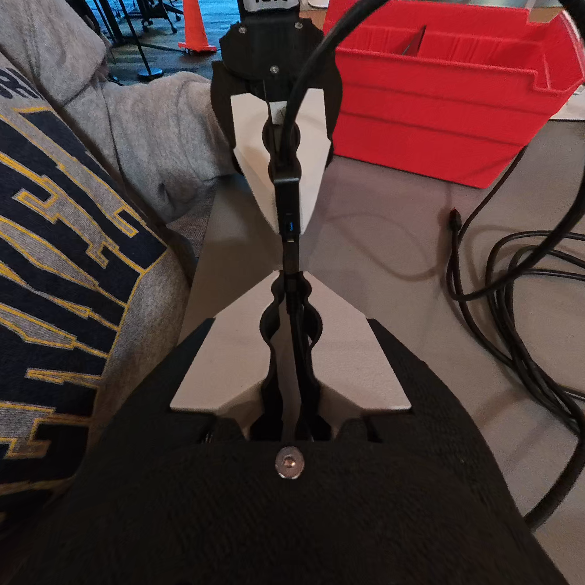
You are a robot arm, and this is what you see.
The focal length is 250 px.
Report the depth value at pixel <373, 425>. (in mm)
Relative to the camera, pixel <373, 425> sits at a depth of 61 mm.
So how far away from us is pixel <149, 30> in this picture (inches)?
Pixel <149, 30> has a depth from the camera of 126.6 in.
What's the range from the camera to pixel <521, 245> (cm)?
Pixel <521, 245> has a depth from the camera of 23.2 cm.
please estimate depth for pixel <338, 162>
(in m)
Along the camera's viewing axis, pixel <338, 162> is 0.309 m out.
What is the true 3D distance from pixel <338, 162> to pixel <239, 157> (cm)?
Taking depth into account, pixel <338, 162> and pixel <239, 157> are 19.0 cm apart.
